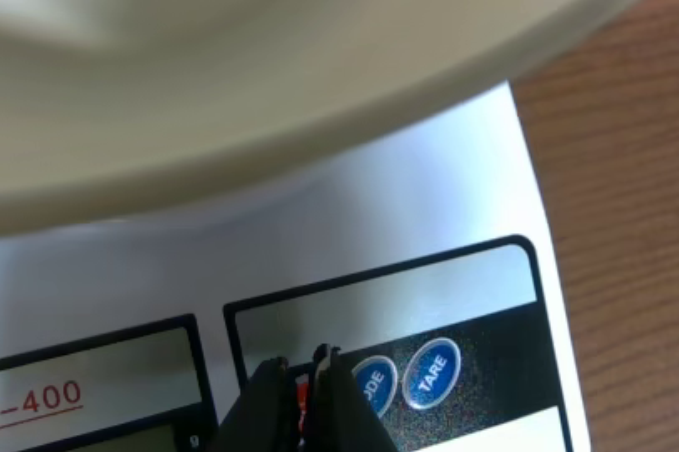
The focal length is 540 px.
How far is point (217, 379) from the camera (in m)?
0.10
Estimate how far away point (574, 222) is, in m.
0.14
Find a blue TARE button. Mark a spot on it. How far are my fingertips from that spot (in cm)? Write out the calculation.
Where the fingertips would meet: at (303, 395), depth ≈ 9.5 cm
Blue TARE button: at (431, 376), depth ≈ 11.3 cm
Forward = object depth - fingertip depth = 11.3 - 9.5 = 1.8 cm
Right of the fingertips ≈ 2.7 cm
Down from the fingertips ≈ 0.2 cm
Straight-line distance = sqrt(forward^2 + right^2 + down^2) = sqrt(1.8^2 + 2.7^2 + 0.2^2) = 3.3 cm
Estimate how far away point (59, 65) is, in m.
0.10
